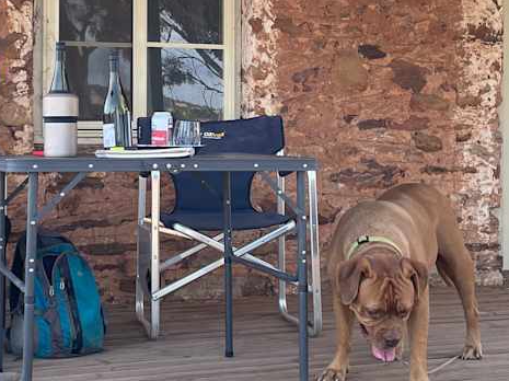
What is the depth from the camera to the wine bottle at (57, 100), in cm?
320.7
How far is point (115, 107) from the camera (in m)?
3.364
